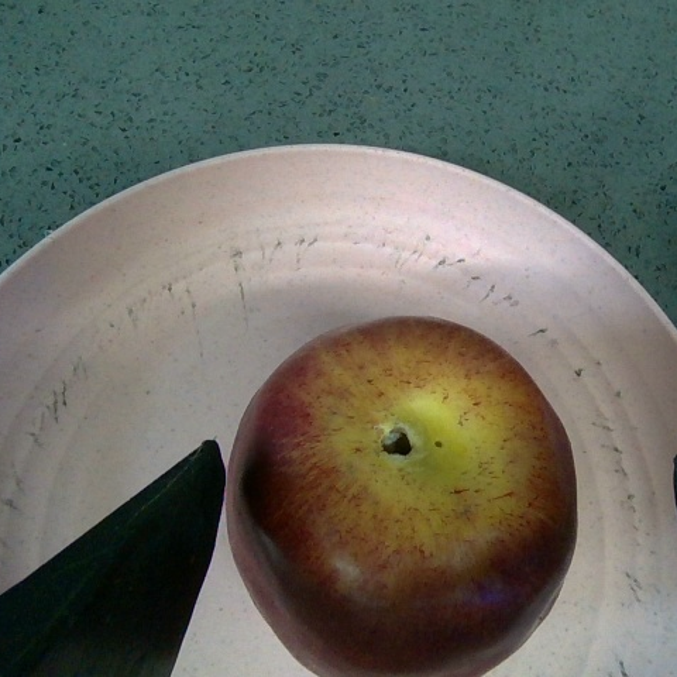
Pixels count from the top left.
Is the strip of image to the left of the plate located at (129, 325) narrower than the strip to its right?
Yes.
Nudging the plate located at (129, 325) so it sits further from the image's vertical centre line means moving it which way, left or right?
Left.
